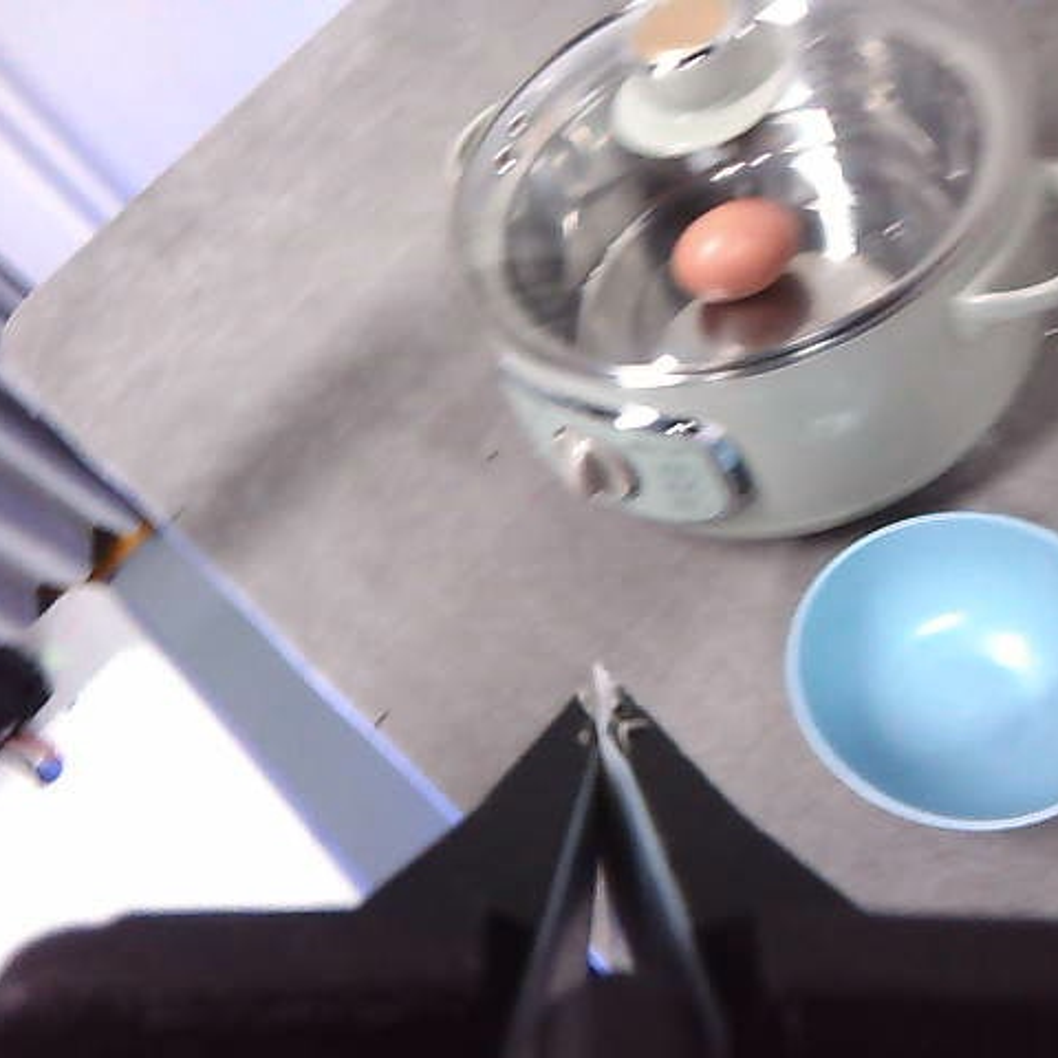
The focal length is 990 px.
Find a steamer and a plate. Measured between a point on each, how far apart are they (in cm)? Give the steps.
Steamer: pixel (807, 422), depth ≈ 36.6 cm
Plate: pixel (973, 668), depth ≈ 39.1 cm
Gap in the image plane ≈ 11.8 cm
Depth gap = 39.1 − 36.6 = 2.5 cm
Total distance = √(gap in the image plane² + depth gap²) = √(11.8² + 2.5²) = 12.1 cm
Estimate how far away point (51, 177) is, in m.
1.422
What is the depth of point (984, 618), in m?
0.393
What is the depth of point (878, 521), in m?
0.453
